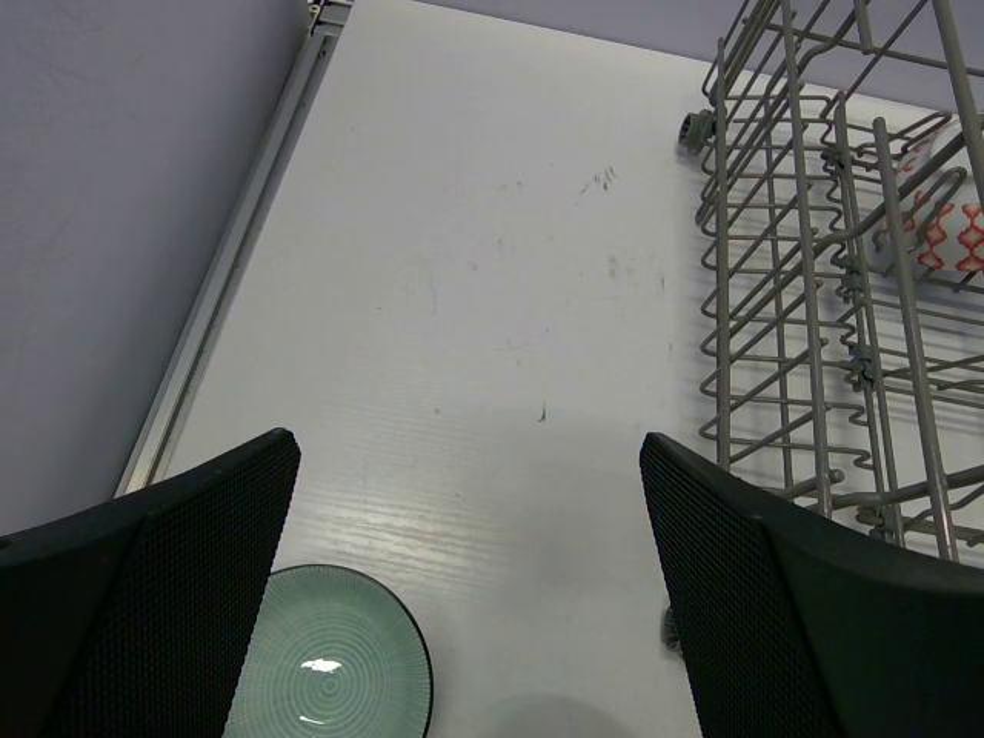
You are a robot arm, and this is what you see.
Horizontally, the dish rack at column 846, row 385 is offset from the gripper to the right.
To line up with the teal bowl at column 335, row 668, the gripper must shift left.
Measured against the claw, the red lattice at column 972, row 237 lies right.
The remaining forward travel before the fingers are even with the dish rack is 190 millimetres.
The approach-axis offset between the TCP and the red lattice at column 972, row 237 is 233 millimetres.
